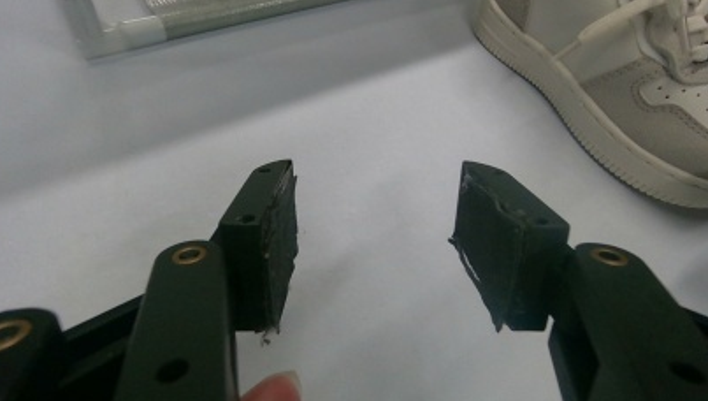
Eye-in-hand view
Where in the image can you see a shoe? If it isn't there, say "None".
(629, 83)
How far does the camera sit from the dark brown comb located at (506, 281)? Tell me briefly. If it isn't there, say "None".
None
